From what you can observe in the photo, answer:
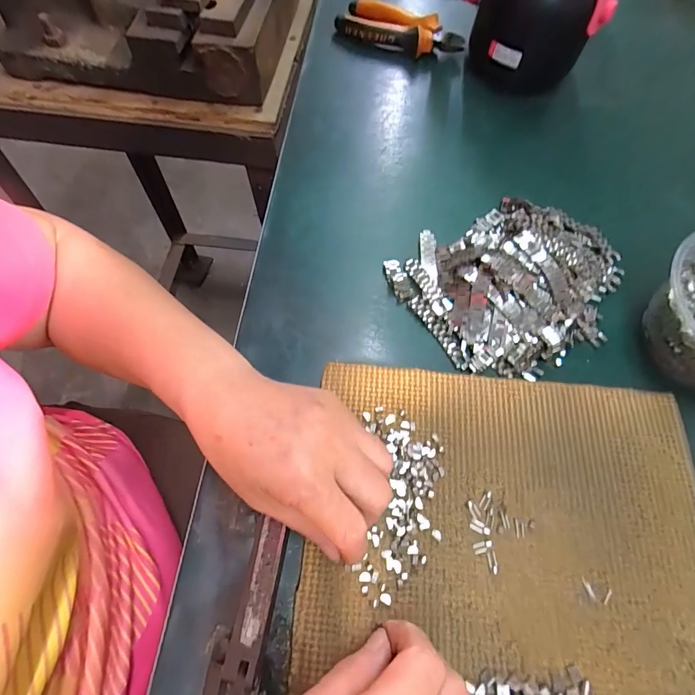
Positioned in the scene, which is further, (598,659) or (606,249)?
(606,249)

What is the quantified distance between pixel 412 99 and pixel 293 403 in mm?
388

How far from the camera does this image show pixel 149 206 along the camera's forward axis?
56.24 inches

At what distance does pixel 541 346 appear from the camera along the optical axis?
0.308 meters

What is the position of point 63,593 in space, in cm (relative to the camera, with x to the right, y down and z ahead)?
(-16.3, 14.2, 21.5)

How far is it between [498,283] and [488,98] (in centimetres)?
27.1

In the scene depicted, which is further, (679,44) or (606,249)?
(679,44)

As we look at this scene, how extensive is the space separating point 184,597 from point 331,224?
315 mm

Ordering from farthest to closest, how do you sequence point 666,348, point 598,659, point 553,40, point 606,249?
point 553,40, point 606,249, point 666,348, point 598,659

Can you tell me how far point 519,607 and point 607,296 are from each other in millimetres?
258

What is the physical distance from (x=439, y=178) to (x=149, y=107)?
0.322m

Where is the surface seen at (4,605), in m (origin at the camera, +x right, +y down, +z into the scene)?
(-0.152, 0.115, 0.165)

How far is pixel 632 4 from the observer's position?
1.742ft

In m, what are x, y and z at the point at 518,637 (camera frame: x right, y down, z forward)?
(0.102, 0.174, 0.232)

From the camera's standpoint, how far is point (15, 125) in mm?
461

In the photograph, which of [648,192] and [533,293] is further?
[648,192]

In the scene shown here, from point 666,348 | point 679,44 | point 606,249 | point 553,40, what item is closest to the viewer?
point 666,348

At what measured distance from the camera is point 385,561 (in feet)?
0.796

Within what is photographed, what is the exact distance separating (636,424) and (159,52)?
0.539 meters

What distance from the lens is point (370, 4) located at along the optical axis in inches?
19.24

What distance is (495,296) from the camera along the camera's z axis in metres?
0.309

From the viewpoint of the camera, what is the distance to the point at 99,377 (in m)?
0.675

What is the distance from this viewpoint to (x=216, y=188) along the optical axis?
1280 millimetres
